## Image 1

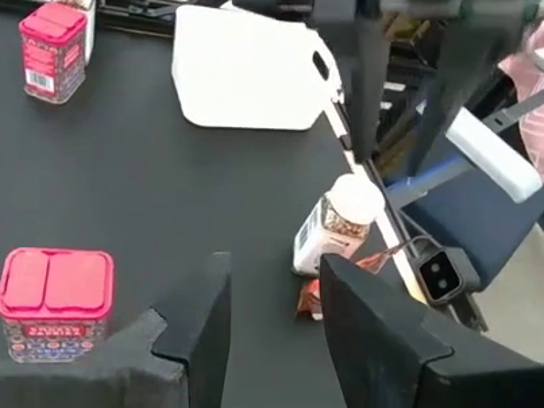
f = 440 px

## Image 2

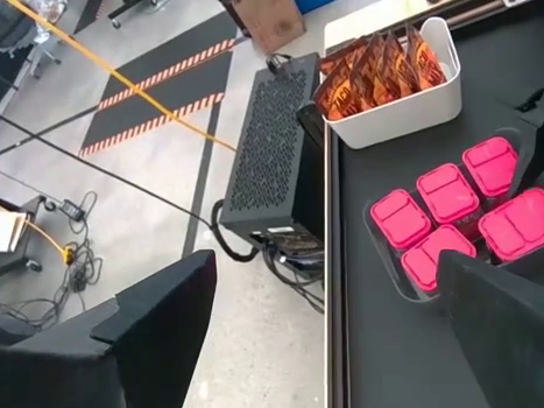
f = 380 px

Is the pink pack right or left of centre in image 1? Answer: left
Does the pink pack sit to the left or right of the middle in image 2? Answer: right
